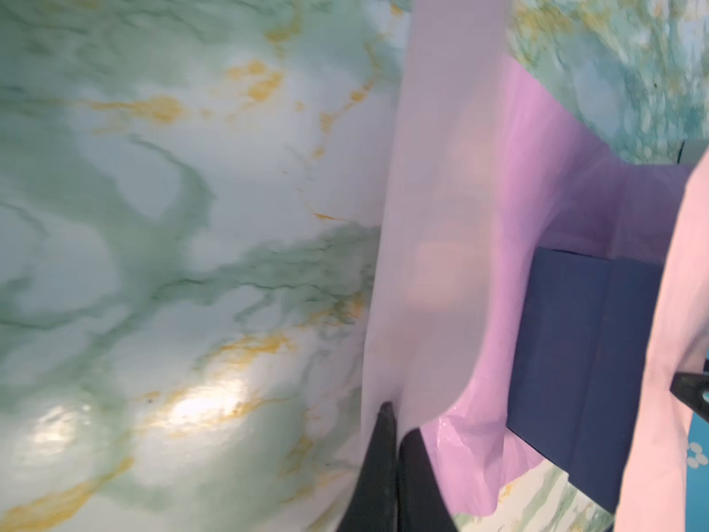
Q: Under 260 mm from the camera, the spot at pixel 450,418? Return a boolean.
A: true
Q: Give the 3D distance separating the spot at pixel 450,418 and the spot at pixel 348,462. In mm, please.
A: around 69 mm
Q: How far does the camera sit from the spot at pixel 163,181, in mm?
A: around 101 mm
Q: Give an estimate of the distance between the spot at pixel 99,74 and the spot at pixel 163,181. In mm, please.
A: around 29 mm
